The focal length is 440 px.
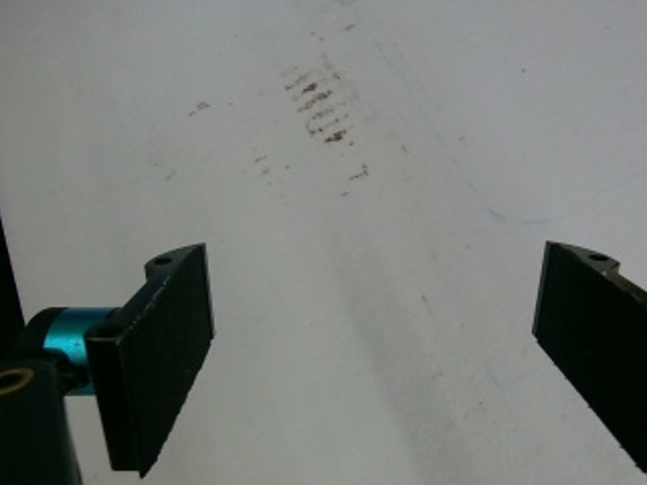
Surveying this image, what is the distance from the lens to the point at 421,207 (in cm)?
28.5

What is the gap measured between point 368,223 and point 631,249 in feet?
0.527

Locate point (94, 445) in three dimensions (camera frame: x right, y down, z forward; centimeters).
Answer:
(-13.6, 12.1, 26.0)

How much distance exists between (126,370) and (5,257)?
0.310 metres

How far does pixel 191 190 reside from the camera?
30.5 cm

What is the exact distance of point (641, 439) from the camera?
7.3 centimetres

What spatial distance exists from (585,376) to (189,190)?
270mm

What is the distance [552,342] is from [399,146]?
219 mm

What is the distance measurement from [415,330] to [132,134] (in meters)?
0.244

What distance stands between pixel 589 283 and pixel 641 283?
221 millimetres

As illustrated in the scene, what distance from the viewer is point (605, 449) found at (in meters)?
0.234

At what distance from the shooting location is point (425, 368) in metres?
0.255

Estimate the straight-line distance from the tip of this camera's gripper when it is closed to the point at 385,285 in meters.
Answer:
0.164

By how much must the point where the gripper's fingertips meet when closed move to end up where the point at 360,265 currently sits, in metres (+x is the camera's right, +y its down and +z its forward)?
(0.014, 0.008, 0.165)

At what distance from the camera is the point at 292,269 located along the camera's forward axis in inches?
11.06

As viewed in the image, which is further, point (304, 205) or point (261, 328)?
point (304, 205)

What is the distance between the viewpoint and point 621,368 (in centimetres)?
7.7

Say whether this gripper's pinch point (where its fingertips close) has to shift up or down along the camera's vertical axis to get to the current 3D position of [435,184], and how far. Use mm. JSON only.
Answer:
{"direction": "up", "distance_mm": 44}

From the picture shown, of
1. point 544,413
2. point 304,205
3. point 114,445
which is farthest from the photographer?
point 304,205

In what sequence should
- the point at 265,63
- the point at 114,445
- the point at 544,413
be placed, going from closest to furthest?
the point at 114,445, the point at 544,413, the point at 265,63

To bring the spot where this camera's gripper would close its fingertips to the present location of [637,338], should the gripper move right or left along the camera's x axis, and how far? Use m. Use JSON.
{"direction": "right", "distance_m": 0.043}

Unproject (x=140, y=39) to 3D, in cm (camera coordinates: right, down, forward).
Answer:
(-14.6, -16.3, 35.0)

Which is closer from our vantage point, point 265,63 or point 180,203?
point 180,203

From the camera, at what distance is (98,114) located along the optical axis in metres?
0.333

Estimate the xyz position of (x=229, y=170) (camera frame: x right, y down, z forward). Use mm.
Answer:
(-65, -50, 307)

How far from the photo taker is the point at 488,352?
10.02 inches

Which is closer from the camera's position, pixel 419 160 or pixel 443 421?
pixel 443 421
